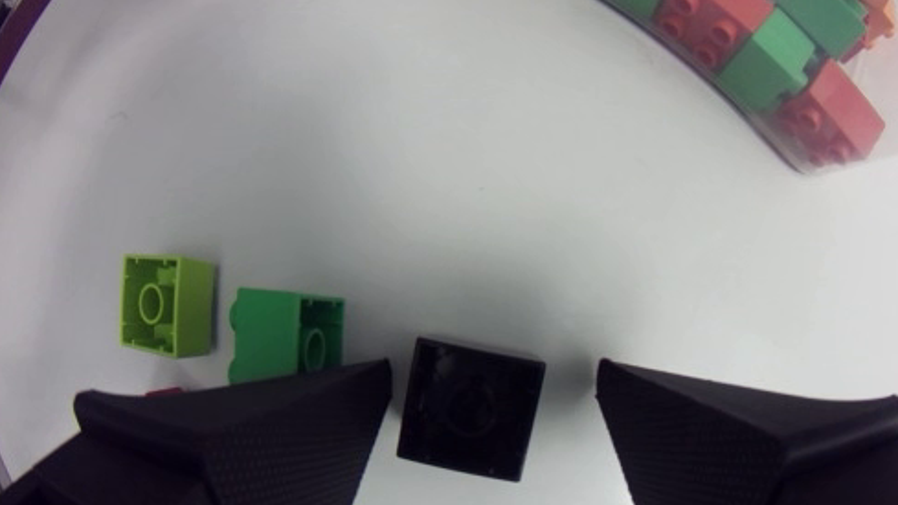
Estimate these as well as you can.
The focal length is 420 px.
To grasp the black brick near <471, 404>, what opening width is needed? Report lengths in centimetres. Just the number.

3.1

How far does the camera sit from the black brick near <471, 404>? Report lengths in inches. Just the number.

3.8

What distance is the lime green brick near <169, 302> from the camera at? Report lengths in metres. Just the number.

0.104

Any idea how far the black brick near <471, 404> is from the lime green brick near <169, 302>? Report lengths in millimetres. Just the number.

102

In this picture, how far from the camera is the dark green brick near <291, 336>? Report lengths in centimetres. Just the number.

8.9

